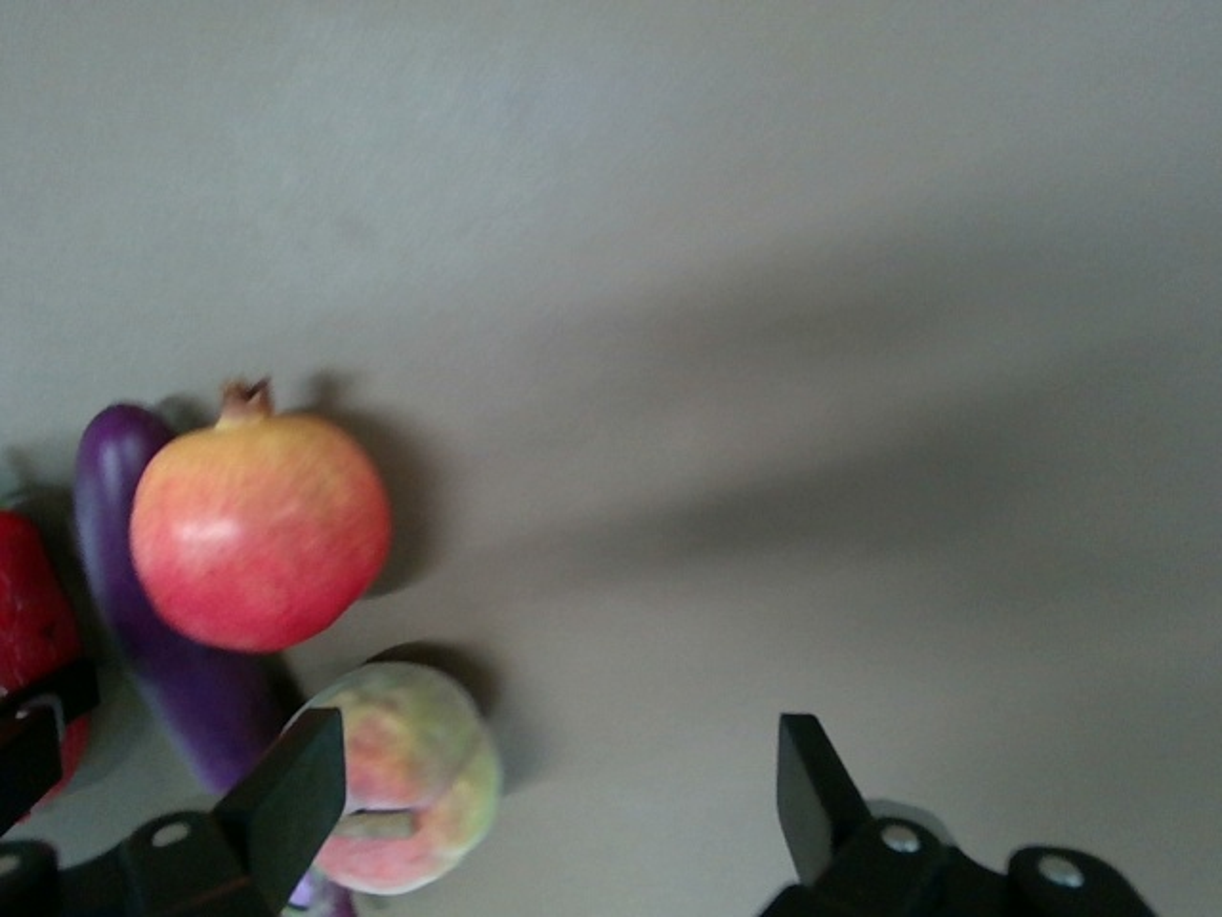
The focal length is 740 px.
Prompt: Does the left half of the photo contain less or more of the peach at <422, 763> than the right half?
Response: more

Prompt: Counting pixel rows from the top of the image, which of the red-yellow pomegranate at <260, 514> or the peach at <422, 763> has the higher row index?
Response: the peach

